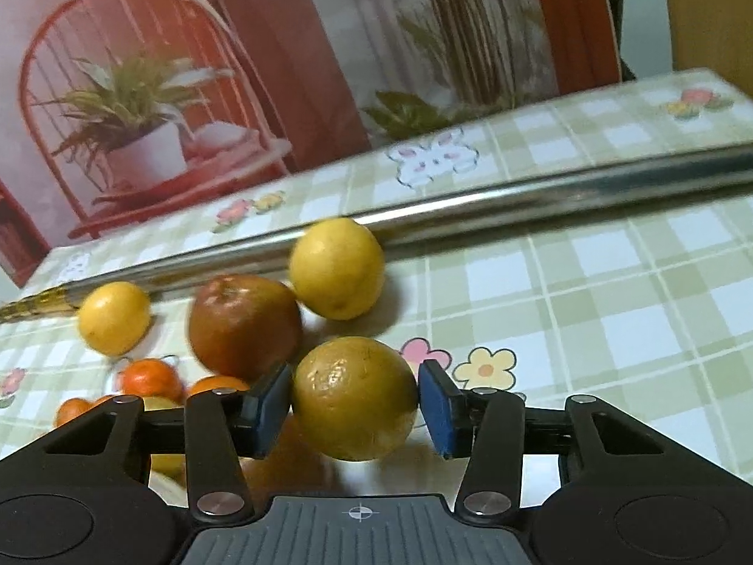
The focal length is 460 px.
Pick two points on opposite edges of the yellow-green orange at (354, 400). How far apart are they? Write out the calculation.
Physical span ≈ 3.8 cm
Edge pixels: (354, 336), (354, 462)
Span in pixels = 462 - 336 = 126 px
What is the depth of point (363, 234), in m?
0.258
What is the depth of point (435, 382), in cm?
11.5
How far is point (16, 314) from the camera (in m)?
0.466
